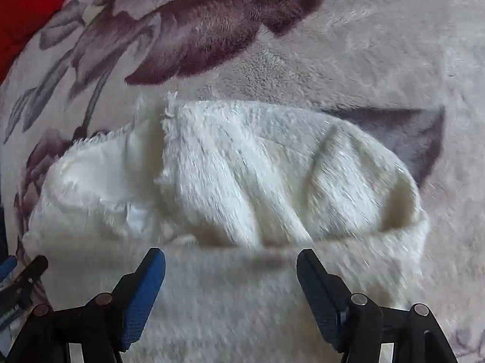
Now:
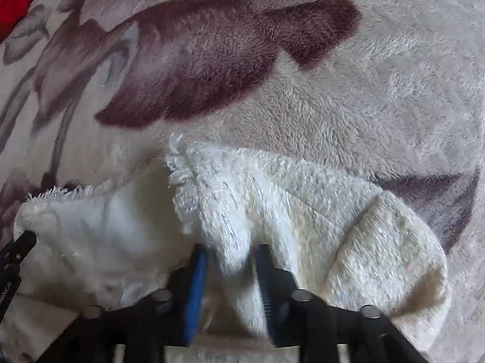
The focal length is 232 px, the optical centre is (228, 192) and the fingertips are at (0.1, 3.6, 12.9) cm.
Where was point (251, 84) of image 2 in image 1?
[239, 49]
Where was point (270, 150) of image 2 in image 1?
[251, 89]
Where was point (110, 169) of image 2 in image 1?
[133, 114]
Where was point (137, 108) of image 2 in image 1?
[158, 70]
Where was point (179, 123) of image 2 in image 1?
[187, 77]
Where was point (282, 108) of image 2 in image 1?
[260, 62]
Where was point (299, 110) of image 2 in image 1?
[272, 62]
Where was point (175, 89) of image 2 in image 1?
[186, 56]
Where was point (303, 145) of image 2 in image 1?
[275, 85]
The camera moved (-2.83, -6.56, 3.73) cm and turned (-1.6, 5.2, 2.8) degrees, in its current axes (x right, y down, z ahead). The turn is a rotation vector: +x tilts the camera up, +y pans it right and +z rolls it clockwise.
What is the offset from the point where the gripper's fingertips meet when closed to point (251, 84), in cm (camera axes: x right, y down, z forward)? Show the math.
In image 1: (239, 49)
Lens distortion: too large to triangulate
Depth by eye ≈ 14.6 cm
Right of the camera ≈ 1.6 cm
Down from the camera ≈ -7.4 cm
Offset = (right, down, depth) - fingertips = (1.6, -7.4, 14.6) - (0.1, 3.6, 12.9) = (1.5, -11.0, 1.7) cm
If I closed now, would that point be between the fingertips? no
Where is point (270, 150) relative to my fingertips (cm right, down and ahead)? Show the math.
In image 1: (251, 89)
Lens distortion: too large to triangulate
Depth by eye ≈ 14.4 cm
Right of the camera = (x - centre x) * depth / focal length = (270 - 228) * 14.4 / 232 = 2.6 cm
Down from the camera = (y - centre y) * depth / focal length = (150 - 192) * 14.4 / 232 = -2.6 cm
Offset = (right, down, depth) - fingertips = (2.6, -2.6, 14.4) - (0.1, 3.6, 12.9) = (2.5, -6.2, 1.5) cm
If I closed now, would that point be between the fingertips? no
